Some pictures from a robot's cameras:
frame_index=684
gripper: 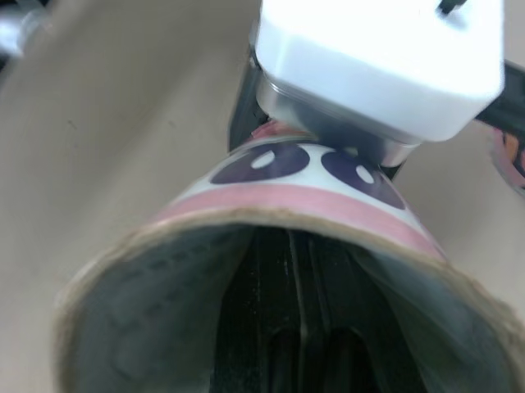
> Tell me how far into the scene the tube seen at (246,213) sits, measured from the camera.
4.9 cm
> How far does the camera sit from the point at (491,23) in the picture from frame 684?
6.1 cm
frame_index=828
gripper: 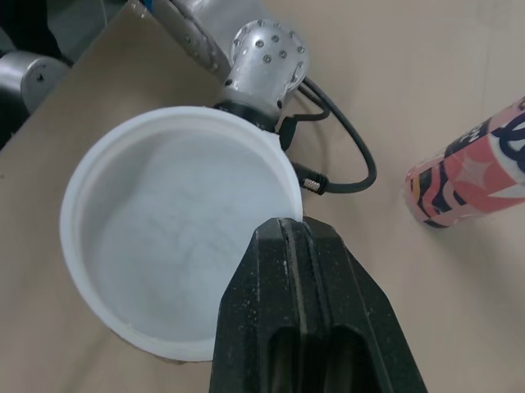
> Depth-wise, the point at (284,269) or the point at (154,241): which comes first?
the point at (284,269)
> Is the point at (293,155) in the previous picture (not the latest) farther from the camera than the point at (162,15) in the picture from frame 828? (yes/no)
no
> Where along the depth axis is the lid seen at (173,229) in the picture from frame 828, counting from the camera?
11.1 cm
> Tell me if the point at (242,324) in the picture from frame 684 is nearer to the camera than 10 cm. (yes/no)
yes
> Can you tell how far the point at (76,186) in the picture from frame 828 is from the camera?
9.1 cm
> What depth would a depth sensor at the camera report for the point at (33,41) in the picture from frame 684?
20.5 cm
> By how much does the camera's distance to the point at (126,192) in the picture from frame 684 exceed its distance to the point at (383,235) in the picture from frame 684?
14.6 cm
